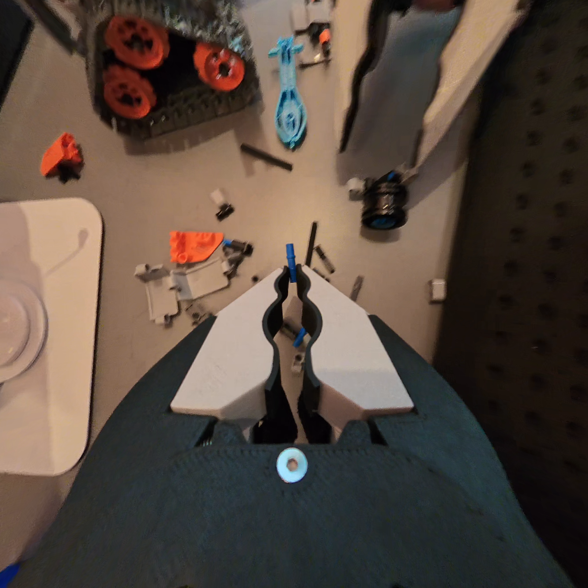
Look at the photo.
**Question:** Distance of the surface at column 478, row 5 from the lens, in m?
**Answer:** The depth is 0.106m.

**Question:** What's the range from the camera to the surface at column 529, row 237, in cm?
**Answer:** Around 15.5cm.

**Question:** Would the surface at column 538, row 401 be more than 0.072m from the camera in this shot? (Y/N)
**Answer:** Y

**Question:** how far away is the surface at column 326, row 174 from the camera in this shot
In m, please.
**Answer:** The camera is 0.196m from the surface at column 326, row 174.

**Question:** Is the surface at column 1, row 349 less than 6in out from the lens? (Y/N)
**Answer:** N

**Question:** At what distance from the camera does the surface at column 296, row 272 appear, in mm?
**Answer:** Its depth is about 134mm.

